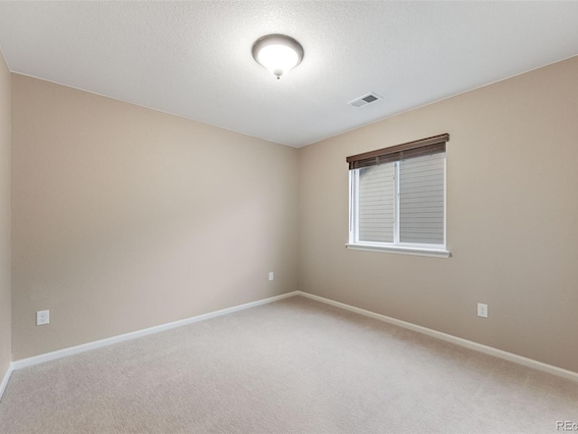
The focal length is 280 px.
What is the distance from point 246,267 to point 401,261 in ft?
6.73

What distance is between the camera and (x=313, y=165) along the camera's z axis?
4338mm

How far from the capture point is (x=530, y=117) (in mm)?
2255

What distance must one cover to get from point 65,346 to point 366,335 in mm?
2860

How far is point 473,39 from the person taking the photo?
1879mm

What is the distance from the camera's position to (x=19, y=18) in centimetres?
178

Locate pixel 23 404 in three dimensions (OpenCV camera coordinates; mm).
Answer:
(-1741, 1237, 1869)

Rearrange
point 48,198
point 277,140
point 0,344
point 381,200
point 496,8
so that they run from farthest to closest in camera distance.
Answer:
point 277,140 → point 381,200 → point 48,198 → point 0,344 → point 496,8

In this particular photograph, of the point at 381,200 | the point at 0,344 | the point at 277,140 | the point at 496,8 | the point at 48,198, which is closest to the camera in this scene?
the point at 496,8

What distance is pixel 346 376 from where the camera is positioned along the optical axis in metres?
2.14

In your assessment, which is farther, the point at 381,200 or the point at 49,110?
the point at 381,200

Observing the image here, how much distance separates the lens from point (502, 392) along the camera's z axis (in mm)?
1889

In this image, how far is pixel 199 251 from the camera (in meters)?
3.46

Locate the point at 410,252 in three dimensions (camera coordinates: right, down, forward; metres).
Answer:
(1.37, 0.39, 3.05)

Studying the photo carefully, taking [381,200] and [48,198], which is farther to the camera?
[381,200]

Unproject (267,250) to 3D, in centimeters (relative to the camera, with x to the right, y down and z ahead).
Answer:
(-32, 50, 418)

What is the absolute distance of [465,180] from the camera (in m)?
2.66

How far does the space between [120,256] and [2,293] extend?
2.92 feet

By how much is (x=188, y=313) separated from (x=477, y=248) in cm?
320

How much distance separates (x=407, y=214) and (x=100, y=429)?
3213mm

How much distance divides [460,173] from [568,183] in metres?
0.79

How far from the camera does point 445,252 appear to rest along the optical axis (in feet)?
9.09

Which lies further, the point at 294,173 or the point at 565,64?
the point at 294,173
